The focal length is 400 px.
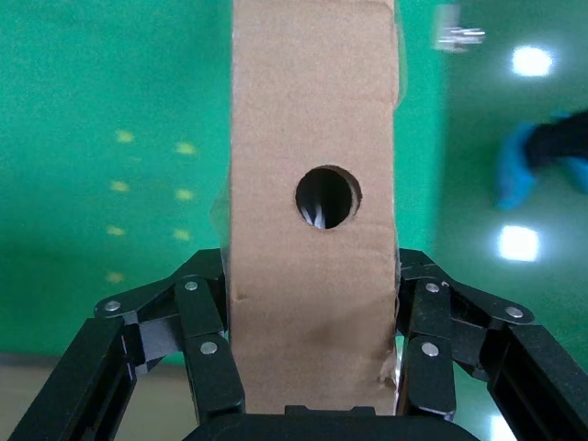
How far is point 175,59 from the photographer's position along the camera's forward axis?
49.0cm

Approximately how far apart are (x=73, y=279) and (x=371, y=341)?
41.7 centimetres

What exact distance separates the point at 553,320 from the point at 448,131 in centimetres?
32.5

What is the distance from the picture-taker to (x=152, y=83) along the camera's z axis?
480 mm

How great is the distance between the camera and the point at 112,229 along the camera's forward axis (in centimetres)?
45.3

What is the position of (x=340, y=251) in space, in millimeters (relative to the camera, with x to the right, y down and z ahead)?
(13, 9, 117)

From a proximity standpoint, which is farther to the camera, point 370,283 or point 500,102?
point 500,102

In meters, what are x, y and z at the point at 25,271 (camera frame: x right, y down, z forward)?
(-0.293, 0.056, 0.427)

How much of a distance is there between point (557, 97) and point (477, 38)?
16.4 centimetres

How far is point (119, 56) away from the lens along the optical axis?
475 millimetres

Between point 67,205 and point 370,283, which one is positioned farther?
point 67,205

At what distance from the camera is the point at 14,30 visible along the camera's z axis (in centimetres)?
45.3

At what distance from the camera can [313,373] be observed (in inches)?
4.61

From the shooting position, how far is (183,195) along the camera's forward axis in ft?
1.559

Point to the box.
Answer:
[313,211]

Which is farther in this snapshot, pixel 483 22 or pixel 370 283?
pixel 483 22

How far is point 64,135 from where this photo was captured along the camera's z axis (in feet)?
1.483

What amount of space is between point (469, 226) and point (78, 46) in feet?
1.871
